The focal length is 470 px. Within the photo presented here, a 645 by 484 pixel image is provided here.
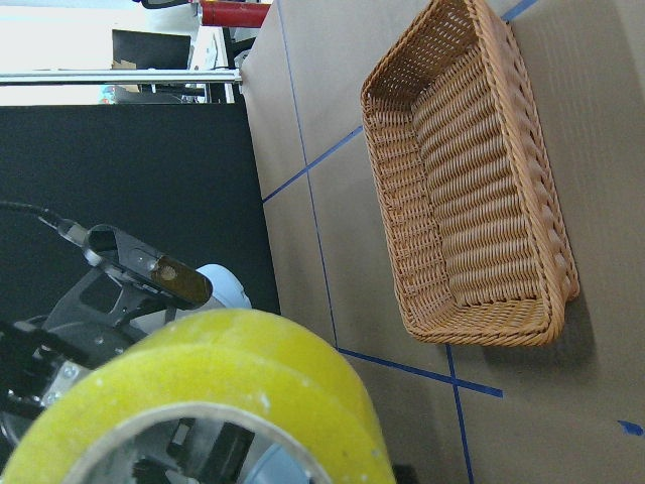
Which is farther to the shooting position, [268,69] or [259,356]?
[268,69]

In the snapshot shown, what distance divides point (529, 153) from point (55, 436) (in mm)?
411

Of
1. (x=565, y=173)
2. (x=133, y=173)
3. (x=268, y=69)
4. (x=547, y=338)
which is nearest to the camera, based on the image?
(x=547, y=338)

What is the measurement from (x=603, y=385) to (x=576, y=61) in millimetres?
293

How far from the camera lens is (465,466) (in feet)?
2.114

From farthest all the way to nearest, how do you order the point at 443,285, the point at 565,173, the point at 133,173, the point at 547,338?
the point at 133,173
the point at 443,285
the point at 565,173
the point at 547,338

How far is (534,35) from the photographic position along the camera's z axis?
0.441 meters

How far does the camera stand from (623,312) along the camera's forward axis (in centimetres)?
39.9

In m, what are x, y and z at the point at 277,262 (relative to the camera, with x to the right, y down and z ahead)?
(-0.134, 0.064, 1.350)

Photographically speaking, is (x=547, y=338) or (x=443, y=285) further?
(x=443, y=285)

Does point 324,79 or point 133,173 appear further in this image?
point 133,173

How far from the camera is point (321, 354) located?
0.169 metres

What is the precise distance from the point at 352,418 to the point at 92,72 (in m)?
1.363

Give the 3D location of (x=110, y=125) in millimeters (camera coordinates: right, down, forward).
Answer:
(-594, -320, 1298)

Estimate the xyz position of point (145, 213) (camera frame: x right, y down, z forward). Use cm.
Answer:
(-49.8, -7.6, 130.4)

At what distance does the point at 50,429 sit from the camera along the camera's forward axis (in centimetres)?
14.2

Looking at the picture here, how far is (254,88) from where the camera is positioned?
1313mm

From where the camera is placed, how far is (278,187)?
1.237 meters

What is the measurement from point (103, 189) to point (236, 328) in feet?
4.118

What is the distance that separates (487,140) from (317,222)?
55.6cm

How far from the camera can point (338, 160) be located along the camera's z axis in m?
0.879

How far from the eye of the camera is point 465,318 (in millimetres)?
545

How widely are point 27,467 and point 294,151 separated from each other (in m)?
0.994
